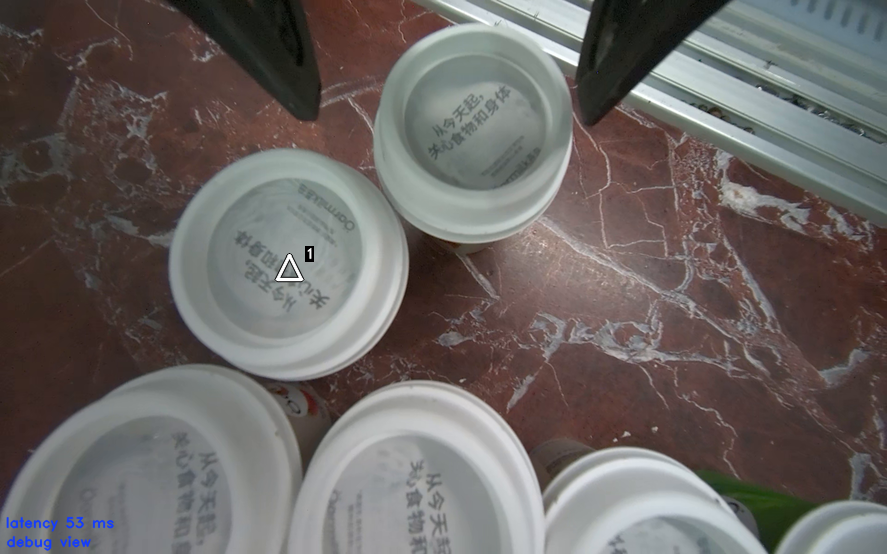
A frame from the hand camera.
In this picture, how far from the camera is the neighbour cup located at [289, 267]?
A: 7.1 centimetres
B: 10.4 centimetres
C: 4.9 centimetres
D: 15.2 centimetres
B
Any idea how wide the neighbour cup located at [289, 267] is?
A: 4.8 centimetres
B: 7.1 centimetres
B
